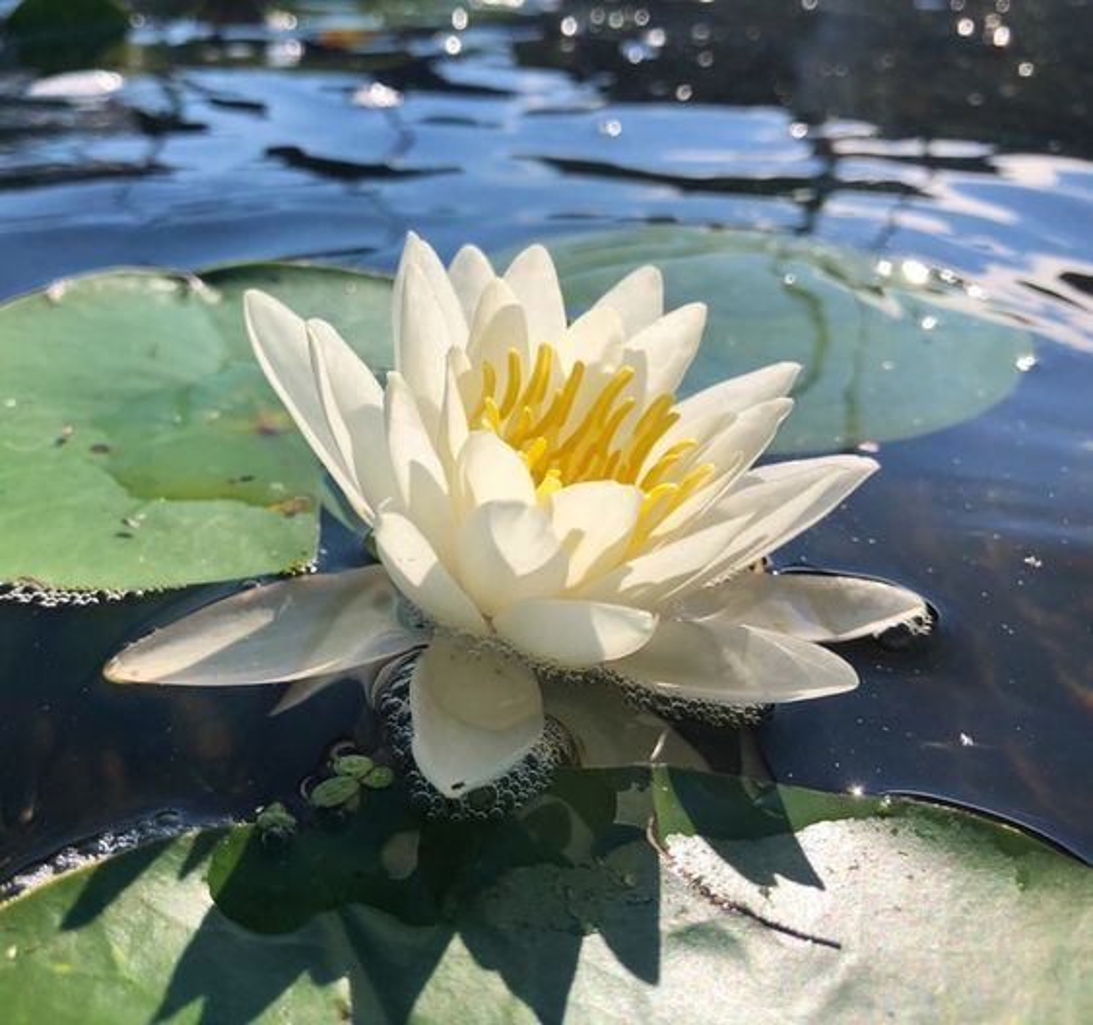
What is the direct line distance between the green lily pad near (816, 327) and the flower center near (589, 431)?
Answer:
about 12.3 cm
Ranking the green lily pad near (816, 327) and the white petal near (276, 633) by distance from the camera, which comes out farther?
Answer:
the green lily pad
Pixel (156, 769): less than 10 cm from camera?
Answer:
no
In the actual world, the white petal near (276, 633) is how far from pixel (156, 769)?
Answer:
about 2.4 cm
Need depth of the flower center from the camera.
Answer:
about 24.0 cm
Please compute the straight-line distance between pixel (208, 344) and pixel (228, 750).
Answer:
about 10.8 cm
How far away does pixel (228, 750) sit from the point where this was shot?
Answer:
about 23.3 cm
